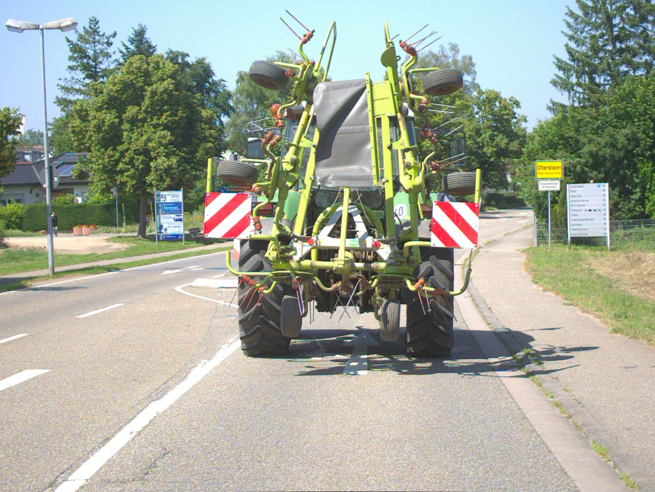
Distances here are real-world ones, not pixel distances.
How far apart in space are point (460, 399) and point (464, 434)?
6.44 ft

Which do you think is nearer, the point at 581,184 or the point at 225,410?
the point at 225,410

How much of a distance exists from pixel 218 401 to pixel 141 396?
74cm

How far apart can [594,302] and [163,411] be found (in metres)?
12.4

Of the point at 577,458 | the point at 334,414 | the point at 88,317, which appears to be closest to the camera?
the point at 577,458

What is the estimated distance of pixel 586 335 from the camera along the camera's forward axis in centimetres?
1742

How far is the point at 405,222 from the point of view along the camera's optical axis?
43.3 feet

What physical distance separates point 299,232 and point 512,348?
4263 millimetres

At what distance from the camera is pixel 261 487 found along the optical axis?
8.03 metres

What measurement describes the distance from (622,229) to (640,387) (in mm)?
35584

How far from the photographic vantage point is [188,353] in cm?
1589

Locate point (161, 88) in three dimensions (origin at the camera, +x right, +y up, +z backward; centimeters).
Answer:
(-858, 804, -7238)

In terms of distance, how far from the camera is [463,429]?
10301mm

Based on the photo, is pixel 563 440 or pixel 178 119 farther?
pixel 178 119

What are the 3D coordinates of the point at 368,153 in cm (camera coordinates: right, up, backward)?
(36, 81, -1244)

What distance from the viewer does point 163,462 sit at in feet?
29.2

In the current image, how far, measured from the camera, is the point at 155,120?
72.7 m

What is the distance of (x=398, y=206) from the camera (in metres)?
13.1

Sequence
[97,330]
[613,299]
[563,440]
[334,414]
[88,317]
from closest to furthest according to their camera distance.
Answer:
[563,440] < [334,414] < [97,330] < [88,317] < [613,299]

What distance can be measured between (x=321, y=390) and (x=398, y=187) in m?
2.06

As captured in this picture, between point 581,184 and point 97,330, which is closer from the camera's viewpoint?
point 97,330

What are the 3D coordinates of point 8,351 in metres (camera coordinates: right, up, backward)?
(-3.63, -1.20, -16.05)

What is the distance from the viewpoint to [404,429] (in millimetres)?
10278
